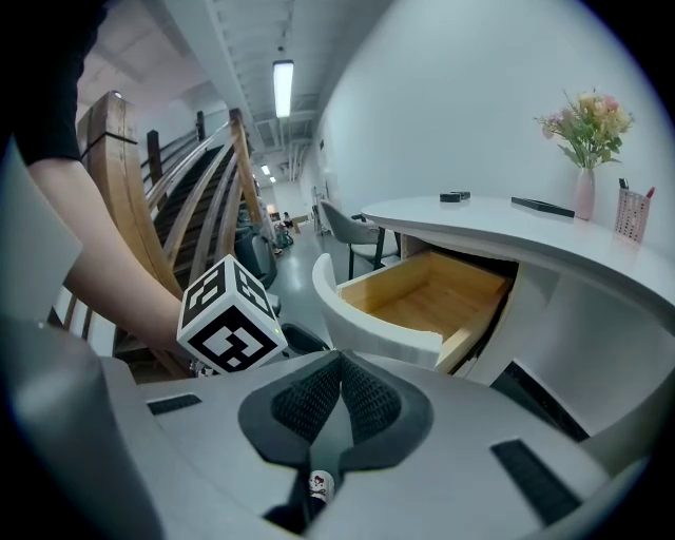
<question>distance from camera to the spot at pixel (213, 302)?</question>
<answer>9.7 centimeters, roughly.</answer>
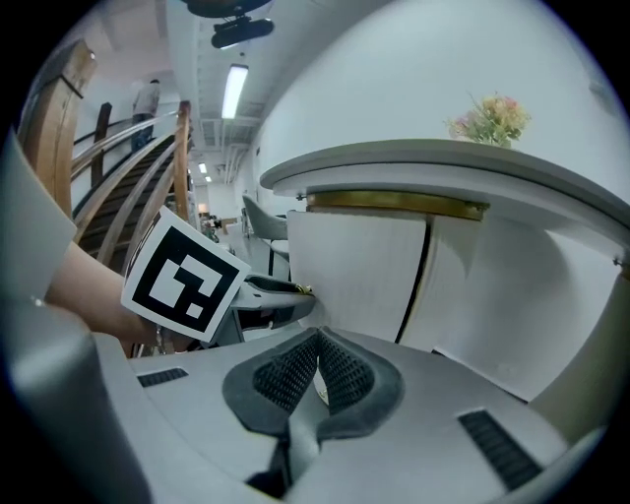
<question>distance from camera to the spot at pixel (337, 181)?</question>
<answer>14.2 centimeters, roughly.</answer>
